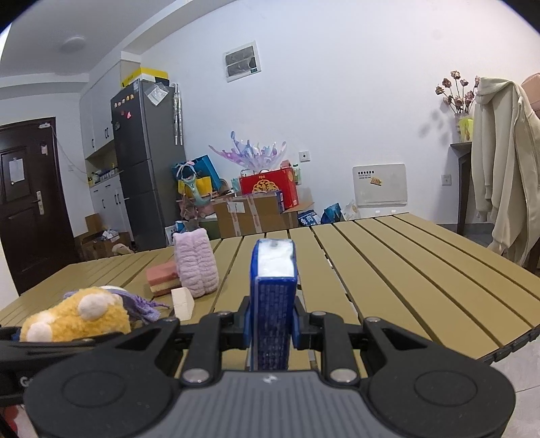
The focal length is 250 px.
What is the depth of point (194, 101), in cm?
221.9
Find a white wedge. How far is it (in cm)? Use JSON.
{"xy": [182, 303], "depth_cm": 30.9}
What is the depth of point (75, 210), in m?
2.72
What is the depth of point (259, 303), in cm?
11.2
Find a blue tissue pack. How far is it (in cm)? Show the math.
Pixel: (273, 293)
Opposite edges: (249, 303), (294, 306)
Span in the image = √((294 - 249)² + (306 - 303)²) = 45 px
Real span ≈ 2.1 cm
Depth = focal length · real span / span in the image = 250 · 2.1 / 45 = 11.7 cm
